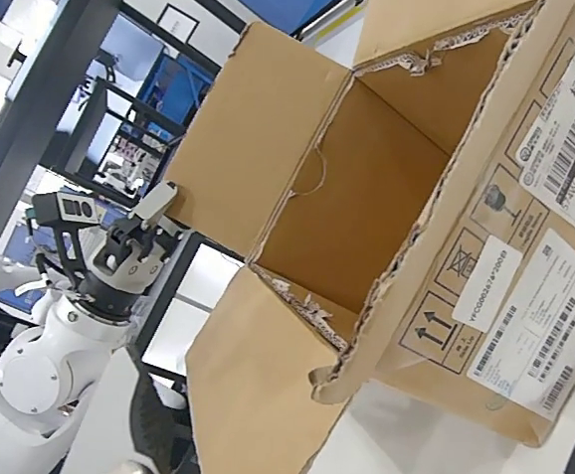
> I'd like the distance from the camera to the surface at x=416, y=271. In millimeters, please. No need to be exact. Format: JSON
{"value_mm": 210}
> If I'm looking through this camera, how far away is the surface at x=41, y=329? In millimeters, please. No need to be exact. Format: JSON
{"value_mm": 586}
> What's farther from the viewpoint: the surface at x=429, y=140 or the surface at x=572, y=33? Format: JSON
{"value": "surface at x=429, y=140"}
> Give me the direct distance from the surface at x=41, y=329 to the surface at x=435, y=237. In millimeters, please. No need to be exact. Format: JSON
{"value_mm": 513}
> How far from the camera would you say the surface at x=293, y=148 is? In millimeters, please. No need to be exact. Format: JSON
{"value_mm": 524}
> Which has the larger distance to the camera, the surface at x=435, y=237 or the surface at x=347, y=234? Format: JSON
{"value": "surface at x=347, y=234"}
